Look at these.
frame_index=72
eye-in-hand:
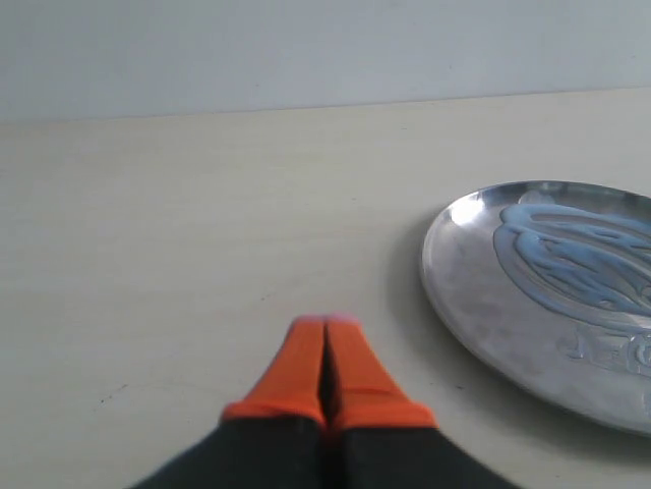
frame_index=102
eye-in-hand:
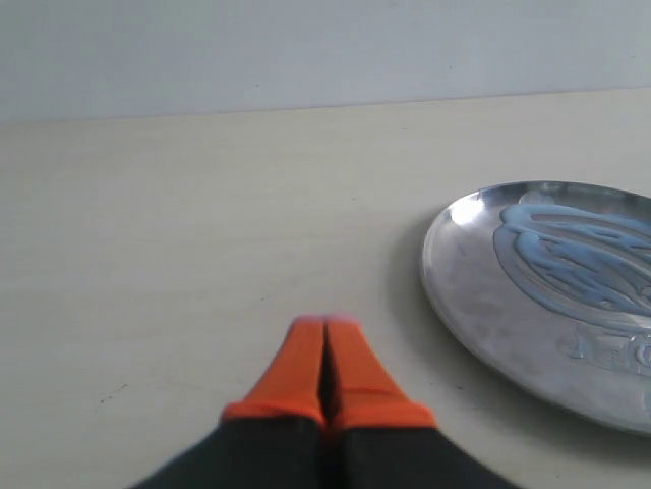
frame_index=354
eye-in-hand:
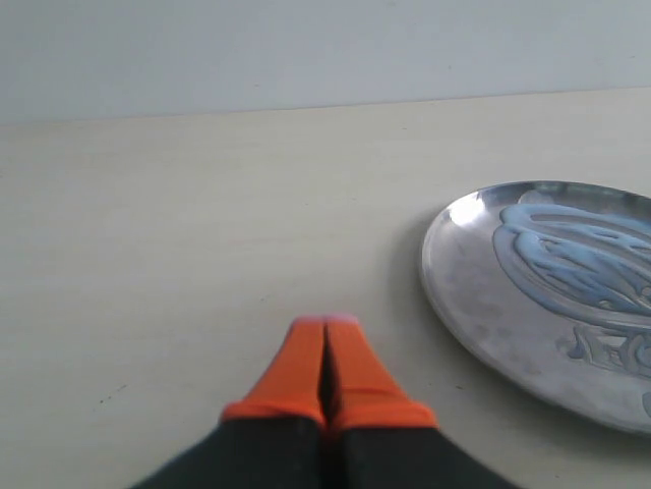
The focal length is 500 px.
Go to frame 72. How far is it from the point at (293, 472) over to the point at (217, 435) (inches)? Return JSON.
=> {"value_in": 0.5}
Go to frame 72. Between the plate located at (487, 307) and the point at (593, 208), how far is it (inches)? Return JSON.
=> {"value_in": 6.5}
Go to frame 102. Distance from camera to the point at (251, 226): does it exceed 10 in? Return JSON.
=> {"value": true}
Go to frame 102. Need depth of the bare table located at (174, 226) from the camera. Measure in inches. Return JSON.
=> {"value_in": 17.3}
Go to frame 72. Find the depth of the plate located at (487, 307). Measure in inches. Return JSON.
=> {"value_in": 13.6}
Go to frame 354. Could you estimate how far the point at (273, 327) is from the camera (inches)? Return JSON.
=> {"value_in": 13.4}
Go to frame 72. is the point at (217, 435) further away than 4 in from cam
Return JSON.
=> {"value": false}
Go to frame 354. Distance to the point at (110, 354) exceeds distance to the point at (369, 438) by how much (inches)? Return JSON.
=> {"value_in": 10.0}
